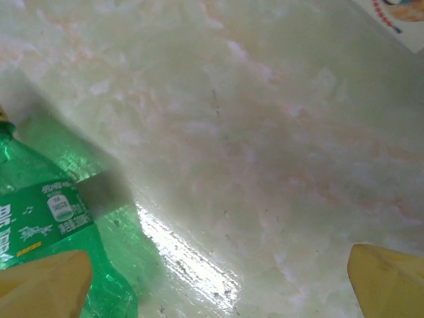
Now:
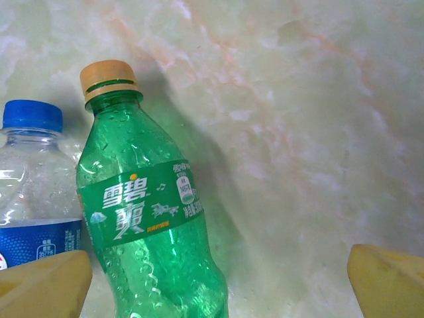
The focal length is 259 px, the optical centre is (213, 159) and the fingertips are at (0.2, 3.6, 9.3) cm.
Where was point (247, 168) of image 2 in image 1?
[122, 137]
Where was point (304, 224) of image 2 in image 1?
[193, 176]
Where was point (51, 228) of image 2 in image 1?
out of view
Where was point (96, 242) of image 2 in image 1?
out of view
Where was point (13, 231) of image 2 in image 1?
out of view
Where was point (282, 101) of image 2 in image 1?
[136, 60]
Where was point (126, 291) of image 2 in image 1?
out of view
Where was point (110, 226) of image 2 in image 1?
out of view
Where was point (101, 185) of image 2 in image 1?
out of view
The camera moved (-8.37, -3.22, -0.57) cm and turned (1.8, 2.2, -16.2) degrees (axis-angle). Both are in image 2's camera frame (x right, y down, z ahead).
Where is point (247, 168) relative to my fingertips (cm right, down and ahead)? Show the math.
Same point in image 1: (122, 137)
Lens distortion: small
Without the rotation = (122, 137) rotated by (-1.8, -2.2, 16.2) degrees = (120, 119)
Parallax in x = 120 − 247 = -127 px
Pixels from centre = 120 − 213 = -93 px
Depth = (focal length × move right − pixels from centre × move ahead) / parallax = (259 × (-8.37) − (-93) × (-0.57)) / (-127) = (-2167.83 − 53.01) / (-127) = -2220.84 / (-127) = 17.5 cm
Right of the camera = (x − centre x) × depth / focal length = (247 − 213) × 17.5 / 259 = 2.3 cm
Down from the camera = (y − centre y) × depth / focal length = (168 − 159) × 17.5 / 259 = 0.6 cm
From the fingertips = (right, down, depth) − fingertips = (2.3, 0.6, 17.5) − (0.2, 3.6, 9.3) = (2.1, -3.0, 8.2) cm
Between the fingers? no
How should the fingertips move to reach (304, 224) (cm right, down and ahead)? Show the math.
Same point in image 1: (193, 176)
Lens distortion: small
Without the rotation = (193, 176) rotated by (-1.8, -2.2, 16.2) degrees = (178, 176)
Parallax in x = 178 − 304 = -126 px
Pixels from centre = 178 − 213 = -35 px
Depth = (focal length × move right − pixels from centre × move ahead) / parallax = (259 × (-8.37) − (-35) × (-0.57)) / (-126) = (-2167.83 − 19.95) / (-126) = -2187.78 / (-126) = 17.4 cm
Right of the camera = (x − centre x) × depth / focal length = (304 − 213) × 17.4 / 259 = 6.1 cm
Down from the camera = (y − centre y) × depth / focal length = (224 − 159) × 17.4 / 259 = 4.4 cm
From the fingertips = (right, down, depth) − fingertips = (6.1, 4.4, 17.4) − (0.2, 3.6, 9.3) = (5.9, 0.8, 8.1) cm
Between the fingers? no
